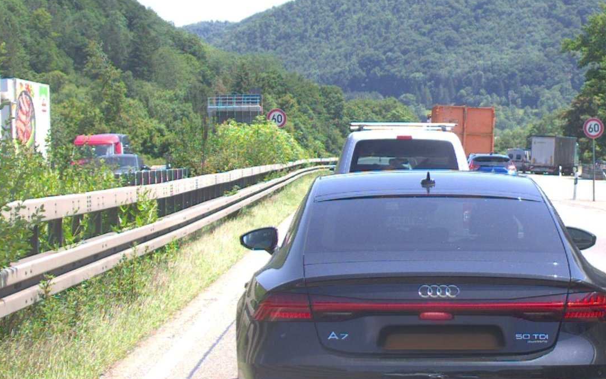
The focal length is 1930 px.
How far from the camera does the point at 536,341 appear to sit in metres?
8.30

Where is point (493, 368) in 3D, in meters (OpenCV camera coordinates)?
(0.82, 0.76, 8.26)

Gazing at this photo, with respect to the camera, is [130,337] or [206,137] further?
[206,137]

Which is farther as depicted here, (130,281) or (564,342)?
(130,281)

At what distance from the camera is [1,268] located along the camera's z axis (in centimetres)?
1181

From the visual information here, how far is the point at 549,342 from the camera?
8.24 m

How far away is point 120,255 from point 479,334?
980 cm

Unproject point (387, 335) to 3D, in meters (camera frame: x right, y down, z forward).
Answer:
(0.36, 0.62, 8.31)

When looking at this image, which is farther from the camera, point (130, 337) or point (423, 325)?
point (130, 337)

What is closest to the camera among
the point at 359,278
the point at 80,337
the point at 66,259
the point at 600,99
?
the point at 359,278

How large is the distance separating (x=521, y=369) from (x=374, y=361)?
25.0 inches

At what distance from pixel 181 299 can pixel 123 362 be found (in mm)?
4535

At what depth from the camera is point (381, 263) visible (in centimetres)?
837

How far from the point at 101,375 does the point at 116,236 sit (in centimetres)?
493

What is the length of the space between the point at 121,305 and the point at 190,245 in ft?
25.2

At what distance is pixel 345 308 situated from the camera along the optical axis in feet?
27.2

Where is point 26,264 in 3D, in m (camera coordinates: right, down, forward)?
(-1.82, 0.49, 12.84)

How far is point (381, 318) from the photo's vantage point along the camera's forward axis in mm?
8345

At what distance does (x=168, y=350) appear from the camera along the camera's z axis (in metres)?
14.6

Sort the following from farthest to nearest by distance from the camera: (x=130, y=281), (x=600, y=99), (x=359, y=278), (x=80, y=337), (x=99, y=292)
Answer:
(x=600, y=99) > (x=130, y=281) > (x=99, y=292) > (x=80, y=337) > (x=359, y=278)

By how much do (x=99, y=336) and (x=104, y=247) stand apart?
2696 mm

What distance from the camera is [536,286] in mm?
8289

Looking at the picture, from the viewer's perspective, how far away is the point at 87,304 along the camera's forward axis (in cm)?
1419
